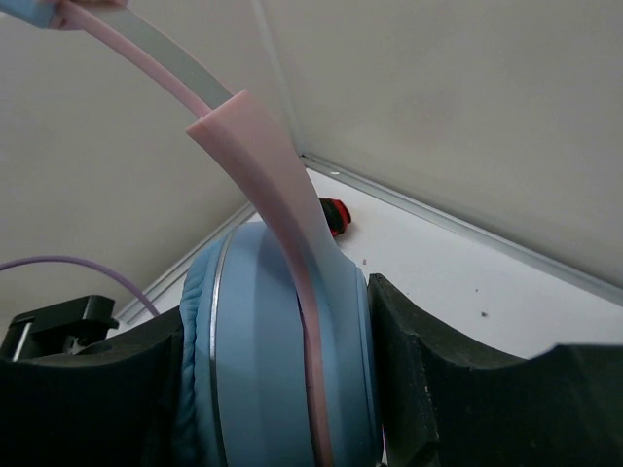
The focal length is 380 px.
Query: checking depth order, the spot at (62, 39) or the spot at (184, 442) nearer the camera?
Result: The spot at (184, 442), it seems.
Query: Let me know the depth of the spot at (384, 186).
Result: 97.4 cm, roughly.
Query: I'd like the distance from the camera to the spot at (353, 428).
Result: Approximately 8.9 cm.
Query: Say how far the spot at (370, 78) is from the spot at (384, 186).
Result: Around 29.0 cm.
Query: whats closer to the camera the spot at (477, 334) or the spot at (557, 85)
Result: The spot at (557, 85), I think.
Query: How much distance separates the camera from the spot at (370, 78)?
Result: 76.8 cm.
